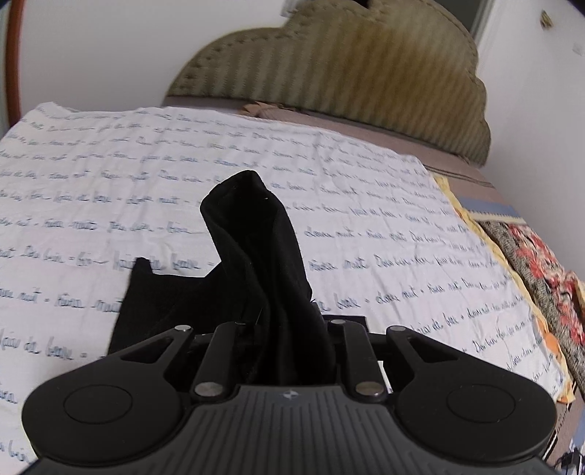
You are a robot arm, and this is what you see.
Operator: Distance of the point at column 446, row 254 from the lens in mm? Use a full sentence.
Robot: The distance between the lens and the point at column 446, row 254 is 534 mm.
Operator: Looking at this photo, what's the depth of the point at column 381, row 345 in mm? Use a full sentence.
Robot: The point at column 381, row 345 sits 93 mm from the camera.
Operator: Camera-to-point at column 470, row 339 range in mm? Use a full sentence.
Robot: The depth of the point at column 470, row 339 is 376 mm.
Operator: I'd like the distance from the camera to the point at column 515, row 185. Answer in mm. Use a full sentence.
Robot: The estimated depth of the point at column 515, row 185 from the camera is 1372 mm.
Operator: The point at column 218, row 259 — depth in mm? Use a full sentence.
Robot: The z-distance from the camera to the point at column 218, row 259 is 351 mm.
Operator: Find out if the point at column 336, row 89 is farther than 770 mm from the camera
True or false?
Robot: True
